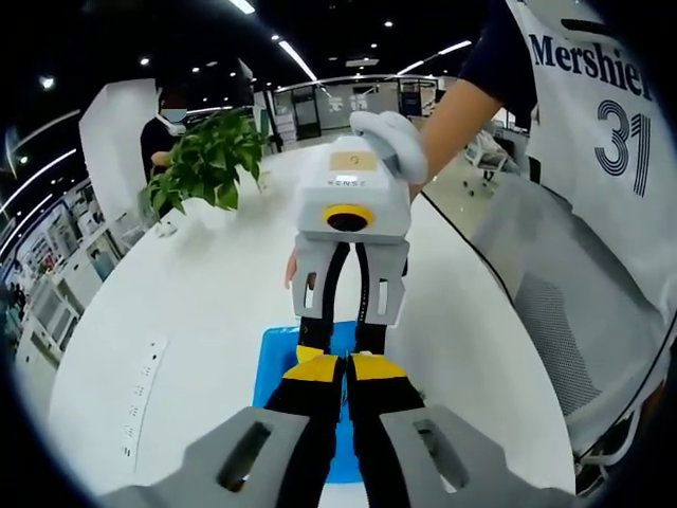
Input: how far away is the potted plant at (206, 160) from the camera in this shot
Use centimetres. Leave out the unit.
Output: 42.8
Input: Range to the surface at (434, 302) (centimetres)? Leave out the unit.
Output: 30.1
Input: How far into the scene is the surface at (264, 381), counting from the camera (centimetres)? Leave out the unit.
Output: 19.5
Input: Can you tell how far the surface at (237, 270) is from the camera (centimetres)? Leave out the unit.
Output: 42.5
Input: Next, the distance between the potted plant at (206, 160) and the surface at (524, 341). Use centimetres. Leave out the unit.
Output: 70.0
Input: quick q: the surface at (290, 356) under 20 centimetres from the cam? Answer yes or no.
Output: No.
